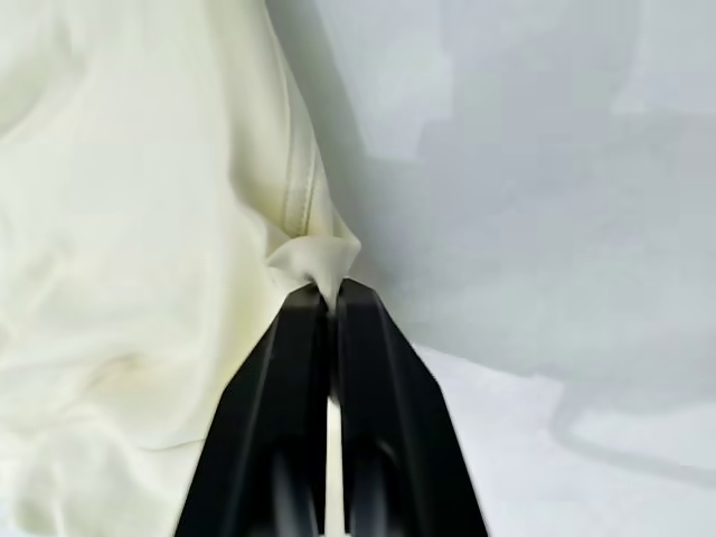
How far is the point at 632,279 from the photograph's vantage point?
0.294 ft

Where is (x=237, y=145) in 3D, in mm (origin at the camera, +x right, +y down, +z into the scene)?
(-36, -41, 101)

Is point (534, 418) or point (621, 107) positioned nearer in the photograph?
point (621, 107)

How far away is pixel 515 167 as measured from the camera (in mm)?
93

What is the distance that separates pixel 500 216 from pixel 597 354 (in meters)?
0.048

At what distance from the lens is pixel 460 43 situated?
92mm

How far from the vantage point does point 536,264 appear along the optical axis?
9.7 centimetres

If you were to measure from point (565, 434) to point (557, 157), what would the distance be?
83 mm

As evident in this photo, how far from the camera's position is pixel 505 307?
103mm

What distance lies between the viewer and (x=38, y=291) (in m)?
0.180

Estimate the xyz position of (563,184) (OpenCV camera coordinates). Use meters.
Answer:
(0.054, -0.027, 0.090)

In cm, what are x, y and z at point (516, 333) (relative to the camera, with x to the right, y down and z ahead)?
(4.8, 1.5, 10.3)

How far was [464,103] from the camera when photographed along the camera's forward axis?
0.094m

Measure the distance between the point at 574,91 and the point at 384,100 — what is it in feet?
0.163

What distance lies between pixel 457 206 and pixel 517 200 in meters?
0.016

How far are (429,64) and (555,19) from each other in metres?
0.032

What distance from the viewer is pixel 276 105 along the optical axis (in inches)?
3.87

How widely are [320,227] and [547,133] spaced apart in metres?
0.066

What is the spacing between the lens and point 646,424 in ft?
0.320
